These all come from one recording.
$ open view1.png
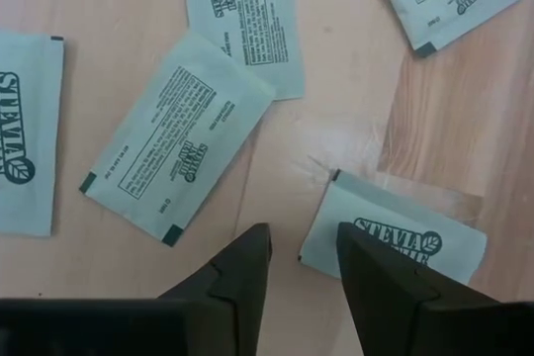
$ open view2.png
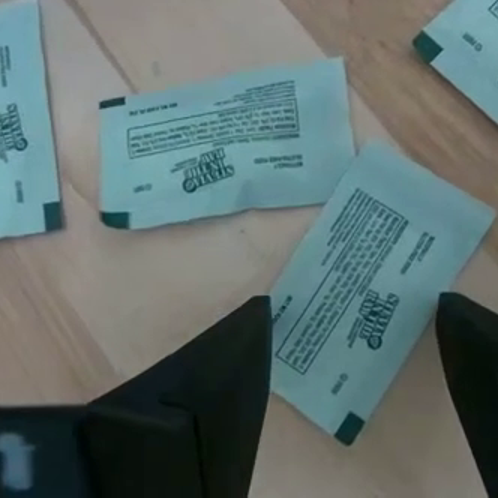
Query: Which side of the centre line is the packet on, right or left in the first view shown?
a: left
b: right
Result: a
